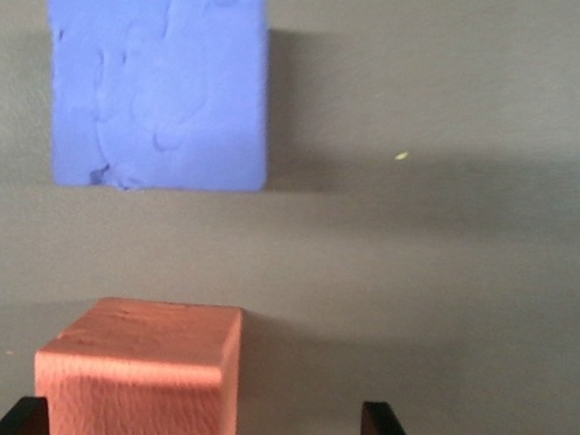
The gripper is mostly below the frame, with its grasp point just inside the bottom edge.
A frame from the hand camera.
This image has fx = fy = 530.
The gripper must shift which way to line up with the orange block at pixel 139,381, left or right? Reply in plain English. To center on the orange block at pixel 139,381, the arm must translate left.
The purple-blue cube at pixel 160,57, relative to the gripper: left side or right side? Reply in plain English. In the photo, the purple-blue cube at pixel 160,57 is found to the left of the gripper.
